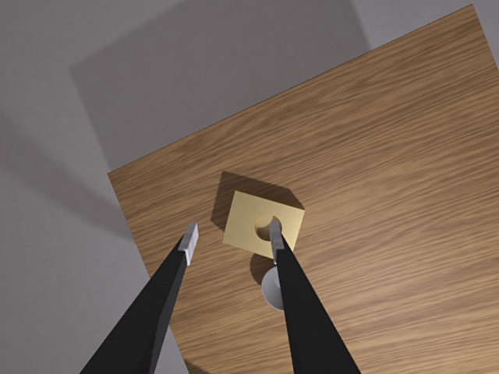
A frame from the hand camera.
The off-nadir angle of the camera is 10°.
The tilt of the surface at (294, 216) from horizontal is 0°.
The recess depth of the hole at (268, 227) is 0.030 m.
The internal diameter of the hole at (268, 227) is 0.053 m.
